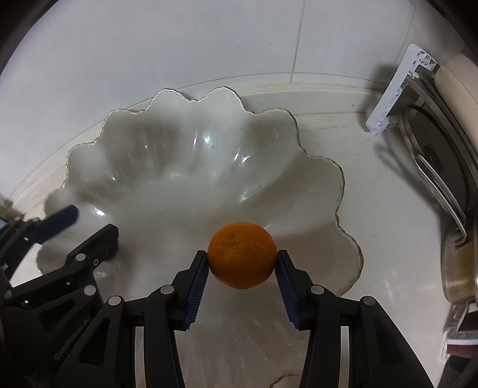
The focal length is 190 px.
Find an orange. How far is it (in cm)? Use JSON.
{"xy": [241, 249], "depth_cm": 10.2}
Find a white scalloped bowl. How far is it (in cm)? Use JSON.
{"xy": [179, 169], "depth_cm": 18.5}
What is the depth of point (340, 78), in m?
0.185
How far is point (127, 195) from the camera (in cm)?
17.9
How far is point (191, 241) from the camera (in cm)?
16.3
